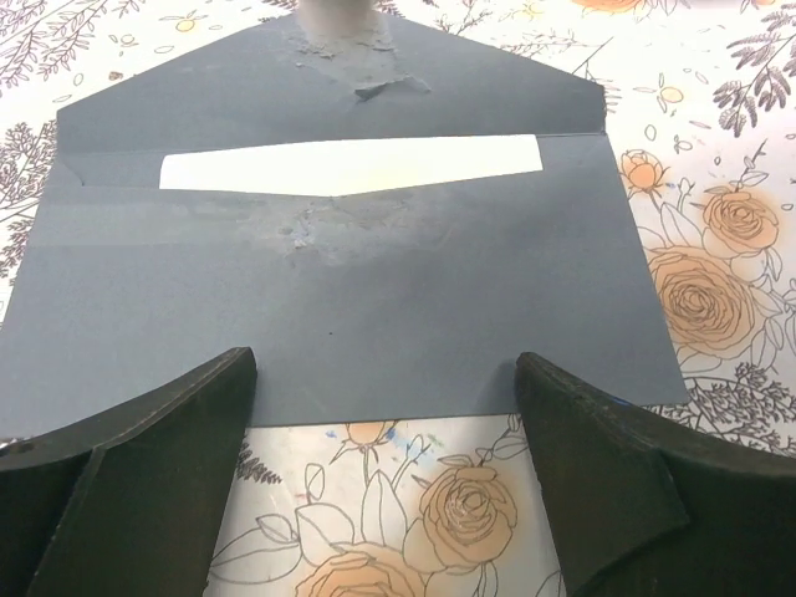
how much further does the gripper need to advance to be level with the envelope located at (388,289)
Answer: around 2.8 cm
